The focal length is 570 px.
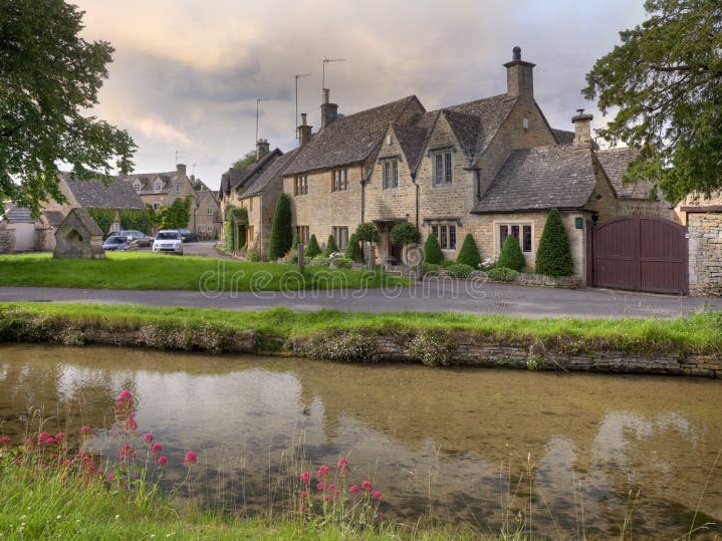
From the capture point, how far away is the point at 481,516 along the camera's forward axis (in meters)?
6.39

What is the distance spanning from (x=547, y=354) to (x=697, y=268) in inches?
472

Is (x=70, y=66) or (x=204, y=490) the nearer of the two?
(x=204, y=490)

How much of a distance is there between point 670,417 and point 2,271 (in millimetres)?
26728

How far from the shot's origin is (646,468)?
25.5 ft

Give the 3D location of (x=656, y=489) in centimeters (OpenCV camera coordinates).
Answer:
(366, 272, 713)

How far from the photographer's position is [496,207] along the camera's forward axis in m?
29.5

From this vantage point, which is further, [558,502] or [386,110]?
[386,110]

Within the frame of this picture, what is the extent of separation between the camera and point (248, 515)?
6.17 metres

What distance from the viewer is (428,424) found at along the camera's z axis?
9.49m

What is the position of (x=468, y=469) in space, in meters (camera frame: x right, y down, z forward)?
(1.44, 2.67, 7.67)

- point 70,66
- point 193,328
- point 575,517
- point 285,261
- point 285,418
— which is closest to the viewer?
point 575,517

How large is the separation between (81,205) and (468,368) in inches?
2601

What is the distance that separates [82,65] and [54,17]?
2425 mm

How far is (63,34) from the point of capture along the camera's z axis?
975 inches

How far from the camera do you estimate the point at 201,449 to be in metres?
8.19

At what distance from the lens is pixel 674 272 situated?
22.3 meters

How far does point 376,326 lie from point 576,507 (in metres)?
8.01

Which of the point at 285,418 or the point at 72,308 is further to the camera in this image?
the point at 72,308

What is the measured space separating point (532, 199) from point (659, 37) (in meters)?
12.0

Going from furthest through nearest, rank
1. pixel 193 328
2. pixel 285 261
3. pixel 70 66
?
pixel 285 261, pixel 70 66, pixel 193 328

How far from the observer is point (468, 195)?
3130 centimetres

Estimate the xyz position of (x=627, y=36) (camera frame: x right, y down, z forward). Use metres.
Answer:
(7.96, -7.01, 17.17)
